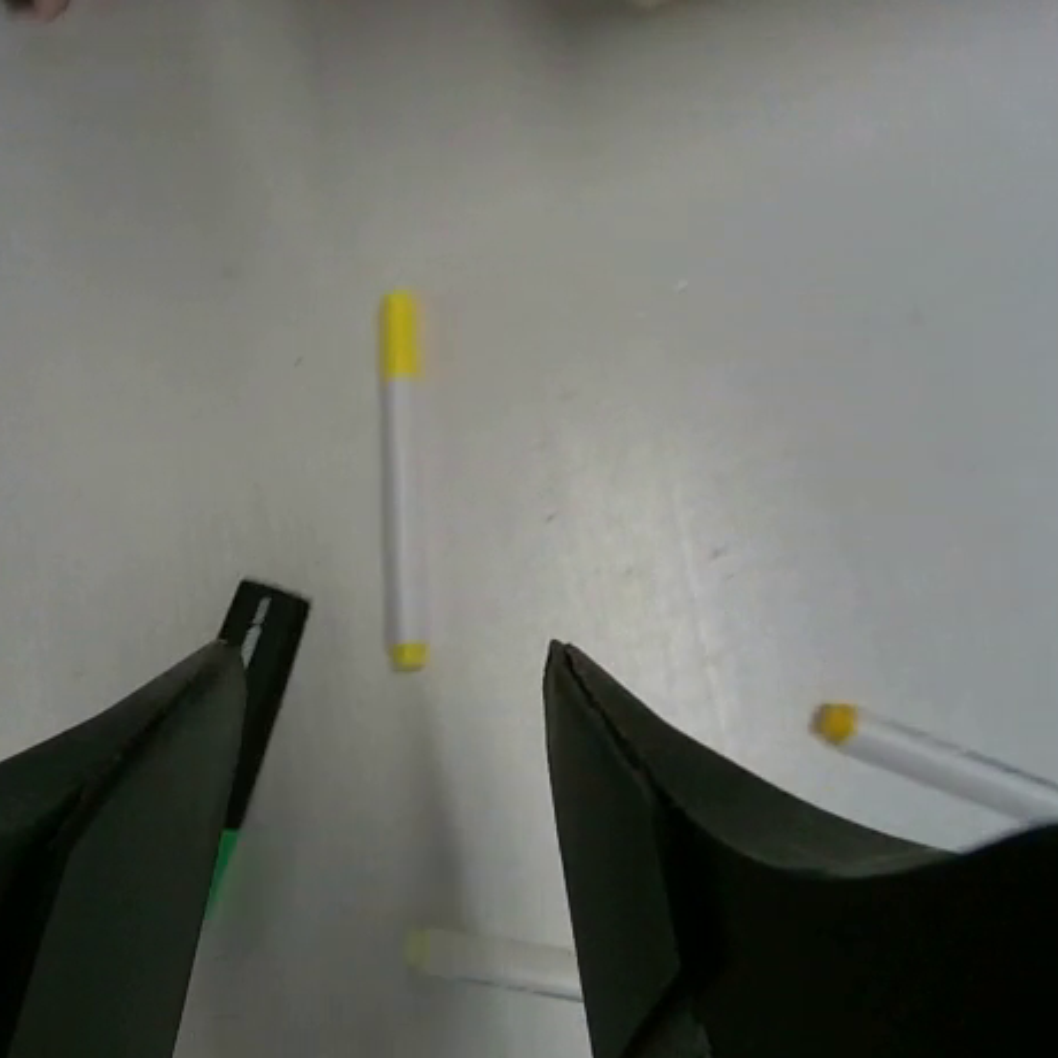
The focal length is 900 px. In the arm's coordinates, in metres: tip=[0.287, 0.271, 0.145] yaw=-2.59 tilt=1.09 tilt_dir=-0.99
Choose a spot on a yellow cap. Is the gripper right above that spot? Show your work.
Yellow cap: at (396, 311)
Where the gripper would land: (434, 705)
Gap right in the picture ~ -0.013 m
Gap up in the picture ~ 0.128 m
Picture right, in the arm's axes = (cos(yaw), sin(yaw)) = (cos(-2.59), sin(-2.59)) = (-0.852, -0.524)
Picture up, in the arm's axes = (-sin(yaw), cos(yaw)) = (0.524, -0.852)
Move = gap right * picture right + gap up * picture up = -0.013 * (-0.852, -0.524) + 0.128 * (0.524, -0.852) = (0.078, -0.102) m
Target = tip + move = (0.287, 0.271) + (0.078, -0.102) = (0.365, 0.169) m
Distance to move = sqrt(0.078**2 + (-0.102)**2) = 0.128 m
Lined up (within 0.02 m)? 0.128 >= 0.02, so no
